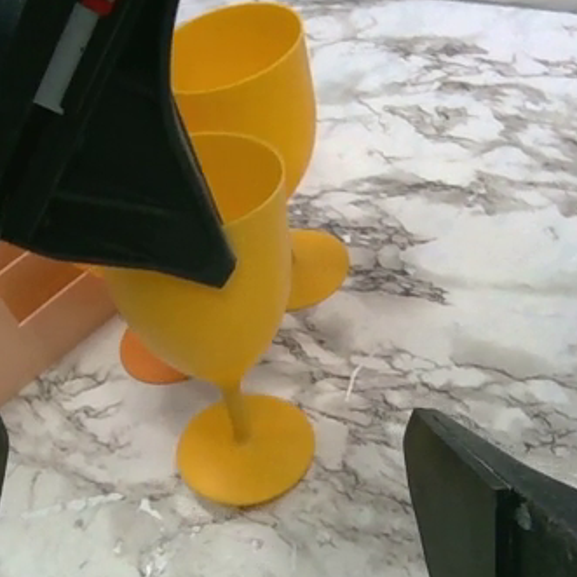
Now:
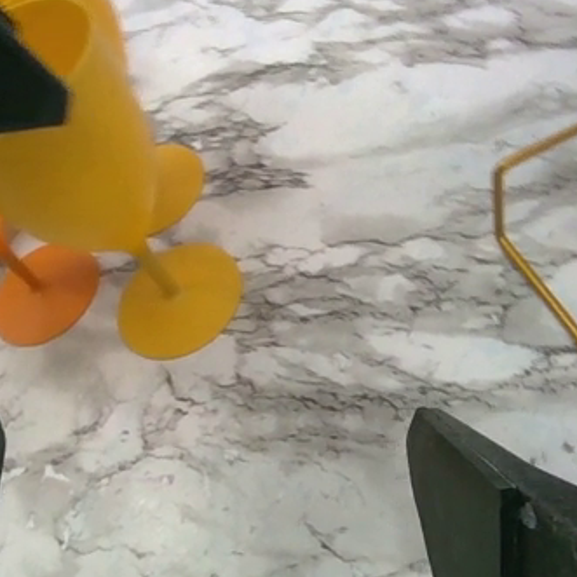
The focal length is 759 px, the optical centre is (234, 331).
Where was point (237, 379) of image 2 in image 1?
[343, 467]
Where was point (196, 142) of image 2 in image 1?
[346, 235]
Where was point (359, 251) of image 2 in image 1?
[485, 377]
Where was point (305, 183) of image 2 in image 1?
[444, 300]
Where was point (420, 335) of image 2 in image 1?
hidden
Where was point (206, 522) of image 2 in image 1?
out of view
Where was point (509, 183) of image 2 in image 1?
out of view
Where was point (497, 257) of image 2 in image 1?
out of view
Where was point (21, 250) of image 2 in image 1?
hidden
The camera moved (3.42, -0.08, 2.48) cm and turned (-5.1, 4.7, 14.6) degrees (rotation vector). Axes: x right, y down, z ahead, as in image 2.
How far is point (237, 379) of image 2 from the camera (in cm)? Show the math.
Match in image 1: (343, 467)
Lens distortion: small
Without the rotation = (343, 467) rotated by (5.1, -4.7, -14.6) degrees = (301, 375)
Disparity in x = 301 − 237 = 64 px
Pixels from centre = 301 − 234 = 67 px
Depth = (focal length × move right − pixels from centre × move ahead) ÷ disparity = (759 × 3.42 − 67 × 2.48) ÷ 64 = (2595.78 − 166.16) ÷ 64 = 2429.62 ÷ 64 = 38.0 cm
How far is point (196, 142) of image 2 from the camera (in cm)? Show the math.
Match in image 1: (346, 235)
Lens distortion: small
Without the rotation = (346, 235) rotated by (5.1, -4.7, -14.6) degrees = (248, 149)
Disparity in x = 248 − 196 = 52 px
Pixels from centre = 248 − 234 = 14 px
Depth = (focal length × move right − pixels from centre × move ahead) ÷ disparity = (759 × 3.42 − 14 × 2.48) ÷ 52 = (2595.78 − 34.72) ÷ 52 = 2561.06 ÷ 52 = 49.3 cm
